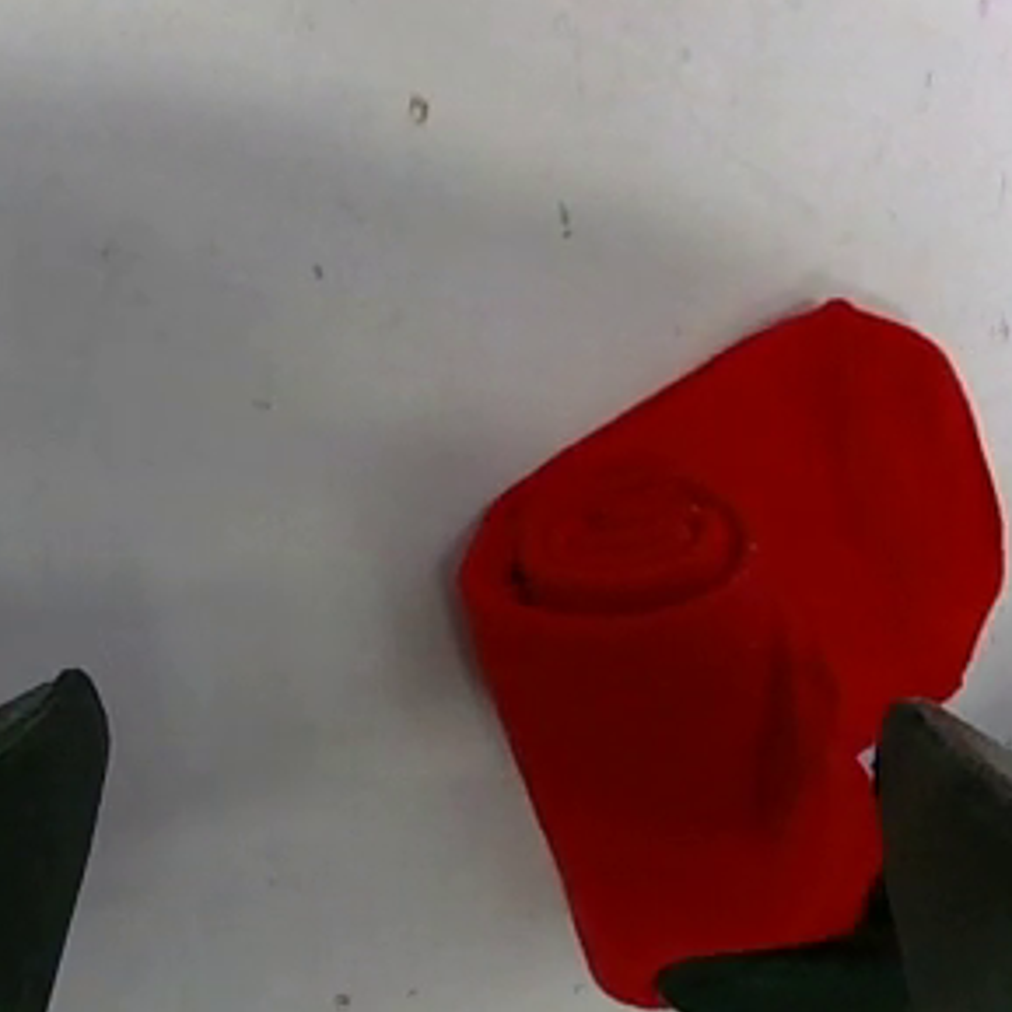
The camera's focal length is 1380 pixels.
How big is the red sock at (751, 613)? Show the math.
True span ~ 8.0 cm
Edges: (668, 389), (860, 905)
Span in pixels = sqrt((860 - 668)**2 + (905 - 389)**2) = 551 px
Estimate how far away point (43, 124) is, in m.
0.143
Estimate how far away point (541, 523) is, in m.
0.184
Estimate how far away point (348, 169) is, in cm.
16.2
